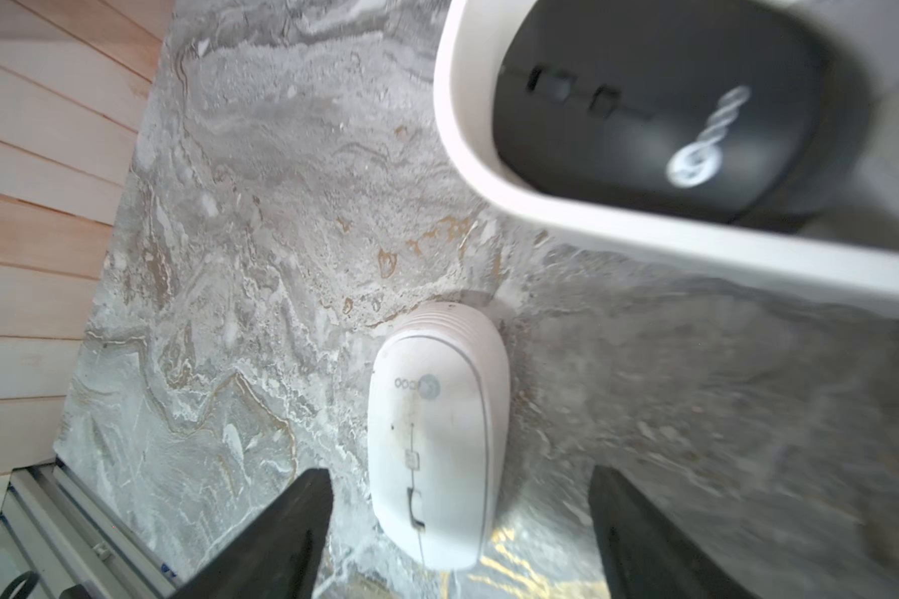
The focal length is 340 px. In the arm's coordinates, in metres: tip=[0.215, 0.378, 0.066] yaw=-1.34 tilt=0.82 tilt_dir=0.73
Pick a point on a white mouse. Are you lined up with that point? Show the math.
White mouse: at (432, 393)
Where the gripper would land if lowered vertically: (522, 451)
Gap right in the image ≈ -0.025 m
Gap up in the image ≈ 0.022 m
Image right, in the arm's axes = (cos(yaw), sin(yaw)) = (cos(-1.34), sin(-1.34)) = (0.229, -0.973)
Image up, in the arm's axes = (-sin(yaw), cos(yaw)) = (0.973, 0.229)
Move = gap right × image right + gap up × image up = -0.025 × (0.229, -0.973) + 0.022 × (0.973, 0.229) = (0.016, 0.029) m
New position = tip + move = (0.215, 0.378) + (0.016, 0.029) = (0.231, 0.407) m
Distance to move = √(0.016² + 0.029²) = 0.033 m
Lined up (within 0.02 m)? 0.033 ≥ 0.02, so no
